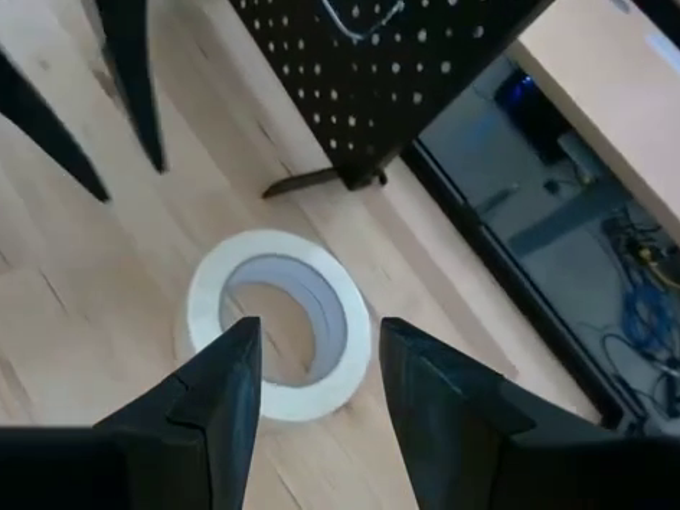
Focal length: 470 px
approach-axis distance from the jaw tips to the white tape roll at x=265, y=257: 17cm.
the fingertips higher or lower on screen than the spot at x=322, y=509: Higher.
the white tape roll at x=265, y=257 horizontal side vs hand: Left.
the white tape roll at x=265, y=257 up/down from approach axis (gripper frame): 5cm down.
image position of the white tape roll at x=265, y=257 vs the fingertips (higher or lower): Higher.
